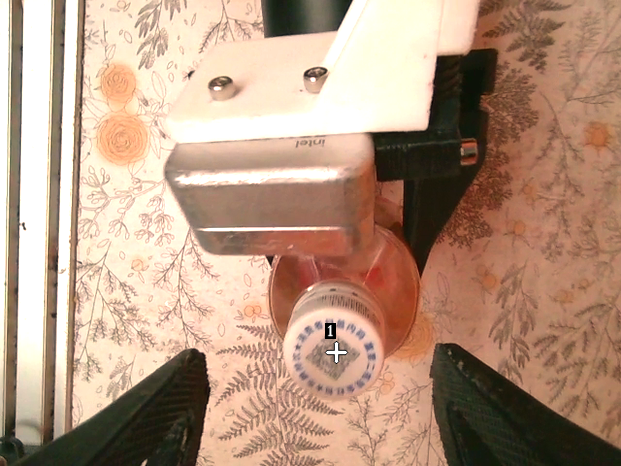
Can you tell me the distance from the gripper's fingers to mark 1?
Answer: approximately 9 millimetres
